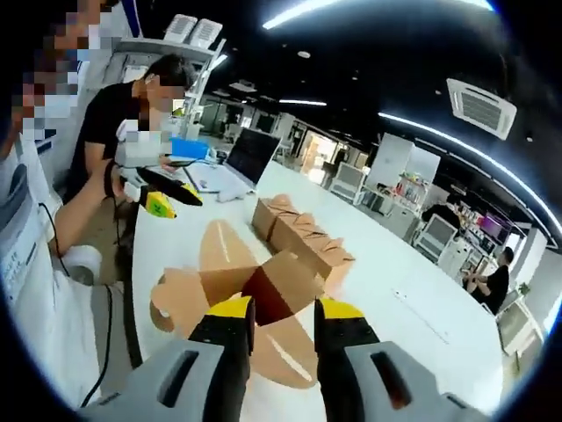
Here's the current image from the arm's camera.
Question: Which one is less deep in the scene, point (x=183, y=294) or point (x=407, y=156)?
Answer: Point (x=183, y=294).

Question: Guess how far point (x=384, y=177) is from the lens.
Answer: Approximately 4.51 metres.

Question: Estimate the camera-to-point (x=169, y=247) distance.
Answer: Approximately 0.33 metres.

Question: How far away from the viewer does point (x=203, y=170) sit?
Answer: Approximately 0.80 metres.

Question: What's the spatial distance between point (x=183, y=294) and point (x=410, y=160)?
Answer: Approximately 4.45 metres.

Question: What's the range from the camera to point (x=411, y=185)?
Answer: Approximately 3.16 metres.

